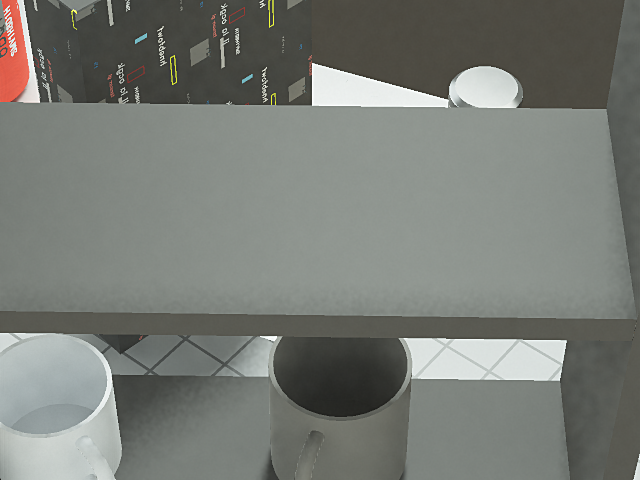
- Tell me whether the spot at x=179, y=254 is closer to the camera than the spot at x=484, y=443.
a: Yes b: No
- a
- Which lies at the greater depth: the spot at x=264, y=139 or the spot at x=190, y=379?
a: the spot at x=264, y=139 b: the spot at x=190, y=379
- b
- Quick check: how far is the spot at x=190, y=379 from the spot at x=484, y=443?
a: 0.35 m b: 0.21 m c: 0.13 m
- b
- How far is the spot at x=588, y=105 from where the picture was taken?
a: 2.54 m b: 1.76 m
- b
